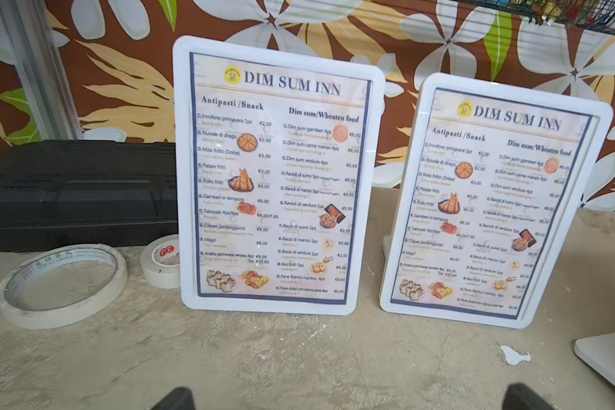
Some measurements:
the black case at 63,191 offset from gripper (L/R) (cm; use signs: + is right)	-28.2
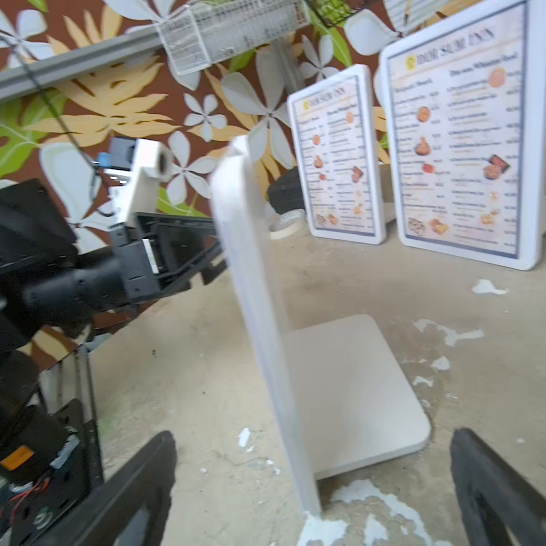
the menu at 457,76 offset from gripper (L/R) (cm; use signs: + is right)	+13.4
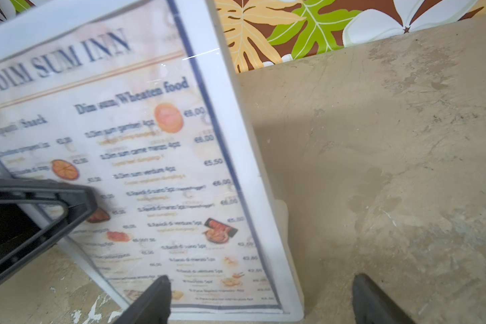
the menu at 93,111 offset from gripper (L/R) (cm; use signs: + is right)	-8.4
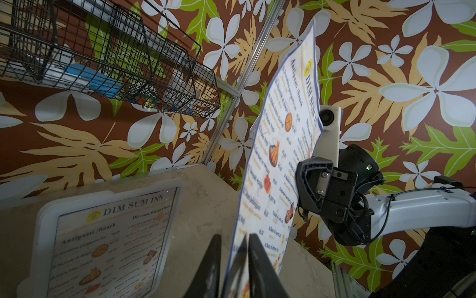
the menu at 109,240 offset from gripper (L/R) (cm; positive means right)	-15.7
